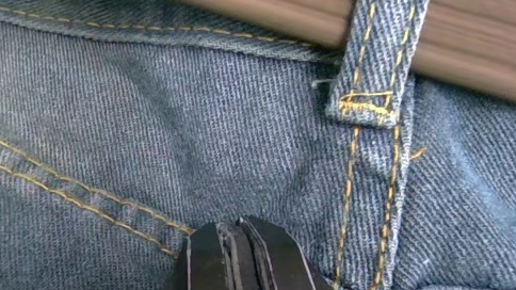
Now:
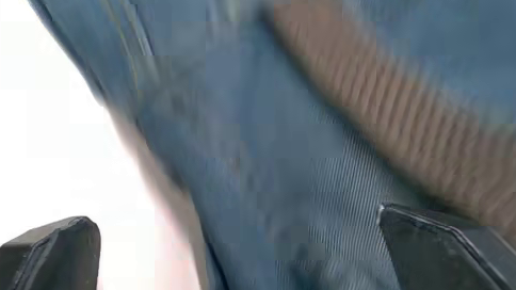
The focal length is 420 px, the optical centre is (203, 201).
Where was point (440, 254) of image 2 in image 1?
on the gripper
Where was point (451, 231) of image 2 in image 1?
on the gripper
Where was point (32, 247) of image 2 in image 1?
on the gripper
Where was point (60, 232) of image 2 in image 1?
on the gripper
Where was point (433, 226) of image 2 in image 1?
on the gripper
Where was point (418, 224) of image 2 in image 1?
on the gripper
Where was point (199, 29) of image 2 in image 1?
out of view
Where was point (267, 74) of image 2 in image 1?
out of view
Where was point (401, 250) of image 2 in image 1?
on the gripper
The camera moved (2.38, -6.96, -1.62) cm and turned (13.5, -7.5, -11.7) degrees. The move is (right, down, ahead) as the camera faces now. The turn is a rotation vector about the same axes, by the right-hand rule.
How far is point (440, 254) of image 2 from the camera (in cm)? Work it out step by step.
Same point in image 1: it moves with the camera, so can't triangulate
Estimated depth ~ 7.5 cm
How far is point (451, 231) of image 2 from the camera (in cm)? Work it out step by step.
Same point in image 1: it moves with the camera, so can't triangulate
Estimated depth ~ 7.3 cm
